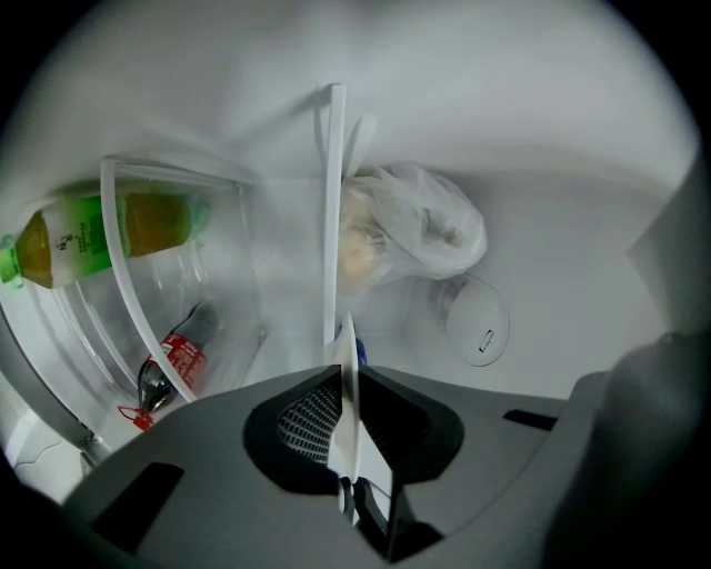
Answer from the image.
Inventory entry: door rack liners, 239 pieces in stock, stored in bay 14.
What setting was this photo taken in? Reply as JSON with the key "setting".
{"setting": "inside a refrigerator"}

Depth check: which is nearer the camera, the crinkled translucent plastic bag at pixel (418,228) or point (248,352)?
The crinkled translucent plastic bag at pixel (418,228)

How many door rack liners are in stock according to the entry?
239 pieces

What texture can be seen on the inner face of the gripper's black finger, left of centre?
A fine mesh-like grid

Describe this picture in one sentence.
A gripper reaches into a white refrigerator that has two drink bottles in the door rack on the left and a translucent plastic bag and a clear round container further right.

